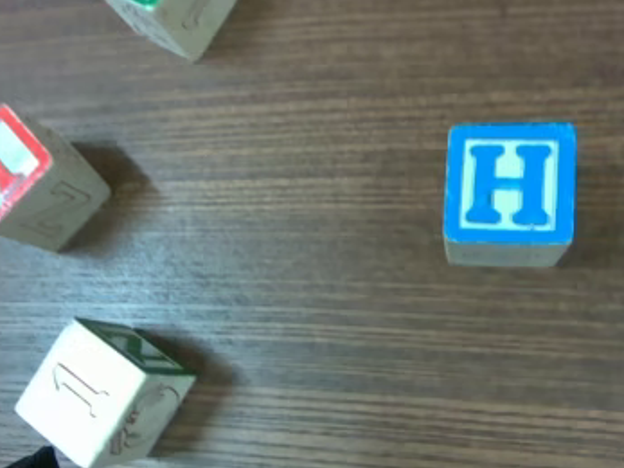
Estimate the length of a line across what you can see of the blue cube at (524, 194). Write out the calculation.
Real size ~ 3.0 cm
Edges: (445, 194), (574, 194)
Size in the image = 574 - 445 = 129 px
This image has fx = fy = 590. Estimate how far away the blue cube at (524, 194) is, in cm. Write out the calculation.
Distance from the camera = focal length * real size / size in the image = 590 * 3.0 / 129 = 13.7 cm
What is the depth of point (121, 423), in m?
0.154
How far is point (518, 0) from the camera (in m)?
0.181
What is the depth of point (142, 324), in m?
0.188
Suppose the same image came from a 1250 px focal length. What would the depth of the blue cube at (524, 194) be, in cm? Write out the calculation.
Distance from the camera = focal length * real size / size in the image = 1250 * 3.0 / 129 = 29.1 cm
